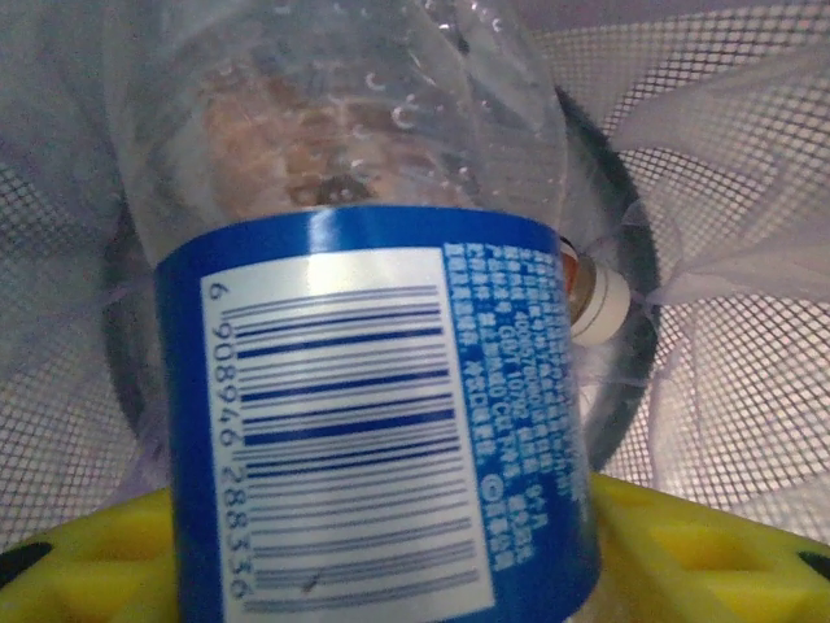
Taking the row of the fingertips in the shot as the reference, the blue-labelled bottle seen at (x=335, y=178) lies above it.
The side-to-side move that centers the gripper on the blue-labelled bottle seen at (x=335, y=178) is 0.4 in to the left.
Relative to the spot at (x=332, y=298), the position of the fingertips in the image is lower.
